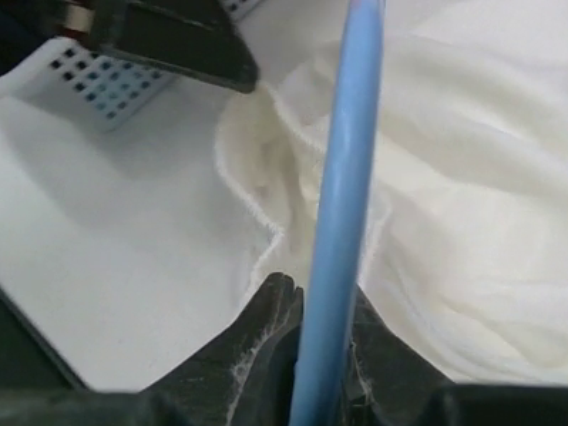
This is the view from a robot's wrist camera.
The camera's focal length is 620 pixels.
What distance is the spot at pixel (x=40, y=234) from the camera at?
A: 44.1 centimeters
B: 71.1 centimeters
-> A
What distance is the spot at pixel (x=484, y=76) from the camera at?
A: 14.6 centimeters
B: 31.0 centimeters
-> B
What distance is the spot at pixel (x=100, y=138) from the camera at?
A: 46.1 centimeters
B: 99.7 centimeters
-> A
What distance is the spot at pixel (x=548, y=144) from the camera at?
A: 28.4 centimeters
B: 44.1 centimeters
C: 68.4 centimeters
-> A
